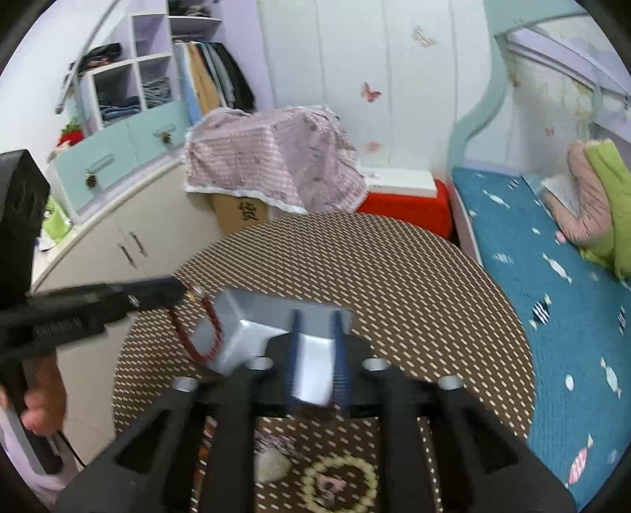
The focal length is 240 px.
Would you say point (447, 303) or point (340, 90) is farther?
point (340, 90)

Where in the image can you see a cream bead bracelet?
[339, 483]

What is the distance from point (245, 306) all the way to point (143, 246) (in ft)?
2.765

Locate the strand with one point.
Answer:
(197, 335)

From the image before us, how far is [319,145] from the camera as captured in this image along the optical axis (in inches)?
45.16

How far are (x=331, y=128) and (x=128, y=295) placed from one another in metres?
1.246

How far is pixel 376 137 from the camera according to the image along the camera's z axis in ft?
4.450

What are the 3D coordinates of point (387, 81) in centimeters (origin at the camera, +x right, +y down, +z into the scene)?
(42.0, -101.5, 109.2)

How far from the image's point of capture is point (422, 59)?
3.056ft

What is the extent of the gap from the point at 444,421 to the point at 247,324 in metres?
0.274

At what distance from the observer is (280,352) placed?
0.088m

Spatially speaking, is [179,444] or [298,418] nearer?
[179,444]

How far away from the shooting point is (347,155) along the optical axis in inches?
49.32

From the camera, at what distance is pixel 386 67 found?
1037 mm

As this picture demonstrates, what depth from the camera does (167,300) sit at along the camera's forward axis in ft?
0.458

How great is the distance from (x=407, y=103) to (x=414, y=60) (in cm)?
28.7

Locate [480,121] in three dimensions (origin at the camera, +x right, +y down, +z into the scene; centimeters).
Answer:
(96.9, -79.5, 101.7)

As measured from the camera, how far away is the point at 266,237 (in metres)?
0.438

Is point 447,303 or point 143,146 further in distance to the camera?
point 143,146
